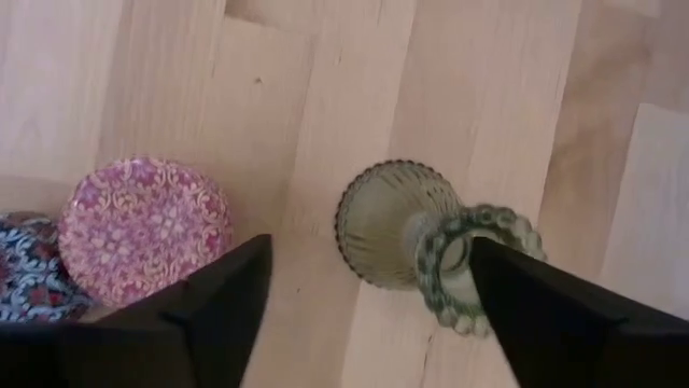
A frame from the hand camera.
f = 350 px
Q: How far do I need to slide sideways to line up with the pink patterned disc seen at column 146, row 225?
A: Close to 8.5 centimetres left.
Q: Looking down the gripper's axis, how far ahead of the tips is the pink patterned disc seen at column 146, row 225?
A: Approximately 2.4 centimetres.
